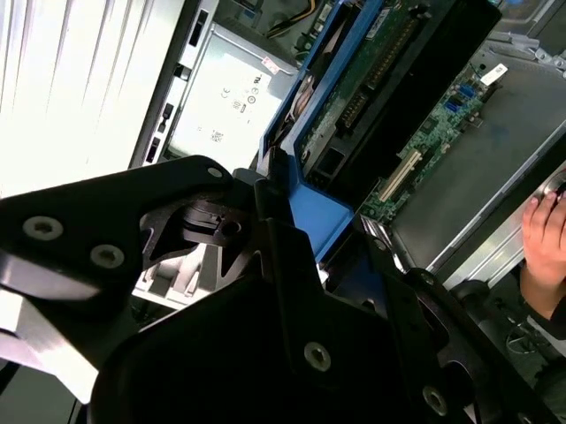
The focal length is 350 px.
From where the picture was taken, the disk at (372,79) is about 122 millimeters away.
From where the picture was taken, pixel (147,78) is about 279 millimeters away.
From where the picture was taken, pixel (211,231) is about 110 millimeters away.
